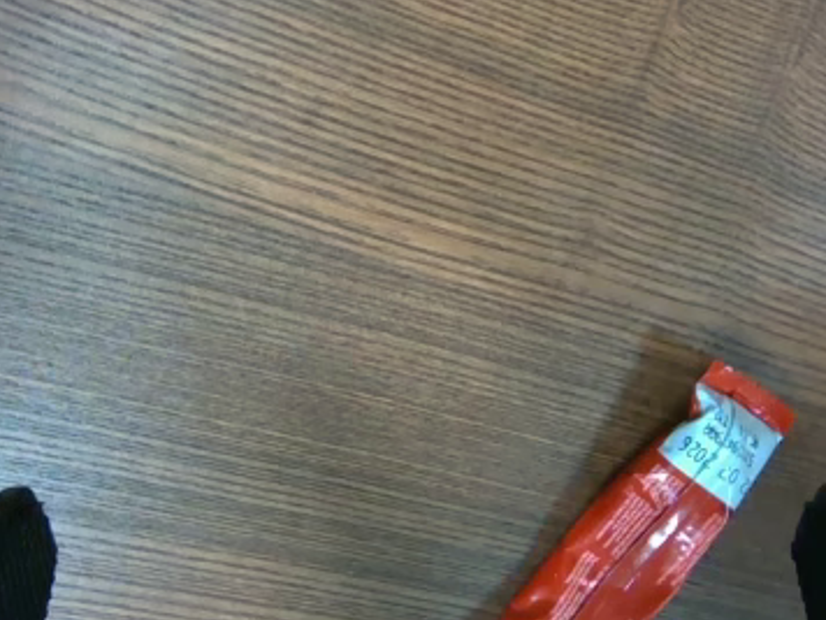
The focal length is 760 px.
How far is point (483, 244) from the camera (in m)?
0.193
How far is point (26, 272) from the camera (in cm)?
17.6
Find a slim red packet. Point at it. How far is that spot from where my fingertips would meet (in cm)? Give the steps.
Where the fingertips would meet: pixel (423, 528), depth ≈ 9.5 cm
Slim red packet: pixel (609, 577), depth ≈ 19.8 cm
Forward = object depth - fingertip depth = 19.8 - 9.5 = 10.3 cm
Right of the fingertips ≈ 4.8 cm
Down from the fingertips ≈ 4.9 cm
Total distance = √(forward² + right² + down²) = √(10.3² + 4.8² + 4.9²) = 12.4 cm
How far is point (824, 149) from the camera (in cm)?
20.4
